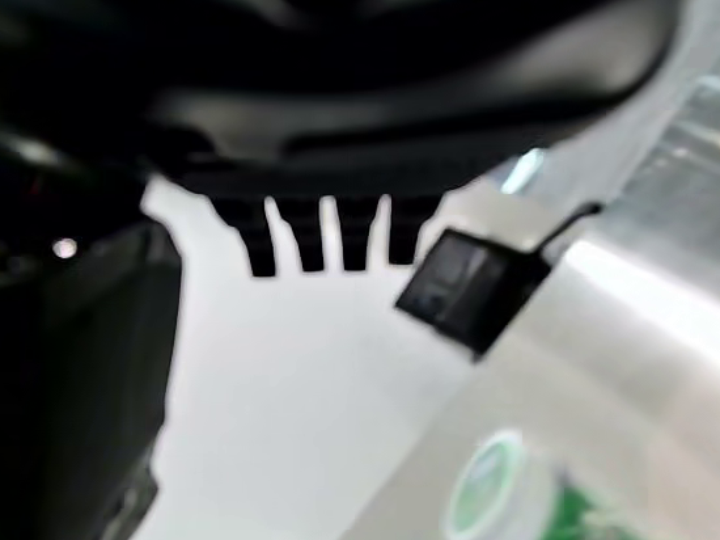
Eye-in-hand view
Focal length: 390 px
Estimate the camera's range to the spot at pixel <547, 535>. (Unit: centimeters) That's 13.5 centimeters.
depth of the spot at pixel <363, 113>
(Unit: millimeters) It's about 62 millimeters away.
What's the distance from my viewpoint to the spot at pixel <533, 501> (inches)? Estimated at 5.4 inches.
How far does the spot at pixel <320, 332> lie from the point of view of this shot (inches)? 41.0 inches or so.
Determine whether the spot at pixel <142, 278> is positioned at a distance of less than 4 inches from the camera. Yes.
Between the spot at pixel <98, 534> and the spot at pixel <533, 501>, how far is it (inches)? Approximately 5.1 inches.
